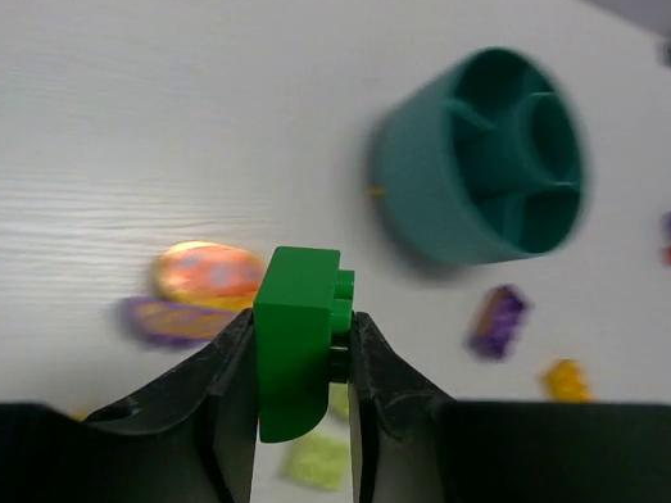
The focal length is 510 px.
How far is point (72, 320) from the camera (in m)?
0.28
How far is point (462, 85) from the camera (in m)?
0.36
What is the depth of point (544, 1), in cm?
52.7
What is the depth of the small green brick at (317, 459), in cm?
32.4
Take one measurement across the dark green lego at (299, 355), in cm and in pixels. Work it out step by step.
Physical size ≈ 5.4 cm
Edge pixels: (294, 437), (307, 249)
Size in the image = √((307 - 294)² + (437 - 249)²) = 188 px
